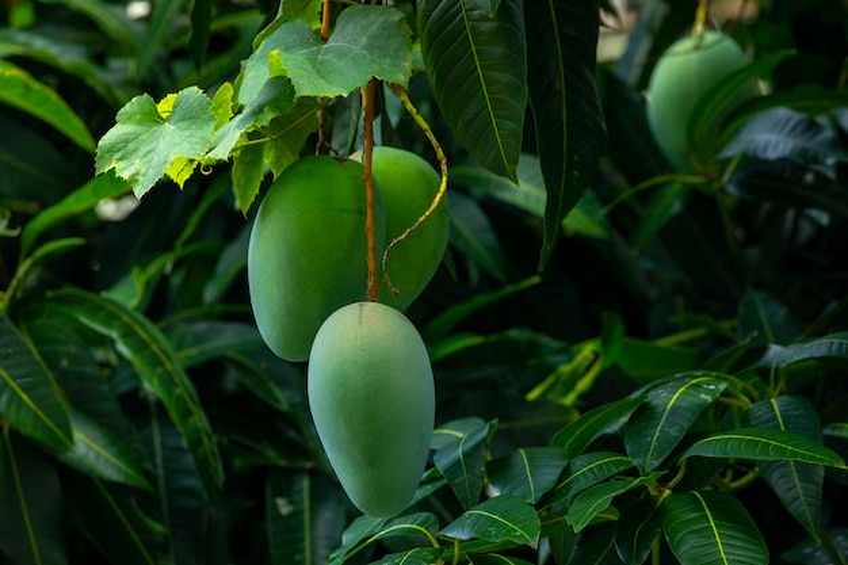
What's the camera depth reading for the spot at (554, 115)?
roughly 1220 mm

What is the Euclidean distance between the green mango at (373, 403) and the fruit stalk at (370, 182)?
roughly 132 mm

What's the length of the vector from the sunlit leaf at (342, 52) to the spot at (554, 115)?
roughly 225 mm

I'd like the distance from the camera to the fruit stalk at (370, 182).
roughly 1044 mm

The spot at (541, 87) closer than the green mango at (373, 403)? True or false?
false

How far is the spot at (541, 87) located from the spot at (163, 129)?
roughly 299 mm

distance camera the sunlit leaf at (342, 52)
roughly 1041 mm

